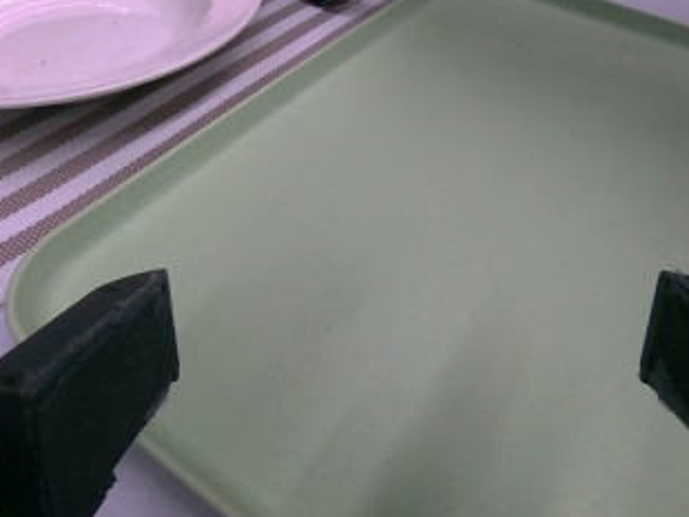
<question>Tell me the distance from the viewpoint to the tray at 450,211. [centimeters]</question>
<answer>20.9 cm</answer>
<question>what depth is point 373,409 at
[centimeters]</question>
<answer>15.4 cm</answer>
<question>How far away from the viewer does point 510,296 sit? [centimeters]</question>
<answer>18.3 cm</answer>
